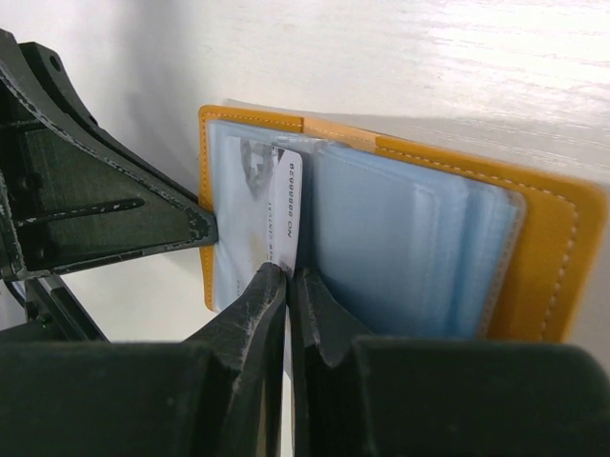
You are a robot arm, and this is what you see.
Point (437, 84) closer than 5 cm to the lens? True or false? False
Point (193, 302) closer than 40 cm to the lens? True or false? True
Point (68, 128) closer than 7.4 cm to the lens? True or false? False
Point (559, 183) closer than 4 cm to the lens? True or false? False
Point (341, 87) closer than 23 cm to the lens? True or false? True
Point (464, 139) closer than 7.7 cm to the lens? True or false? False
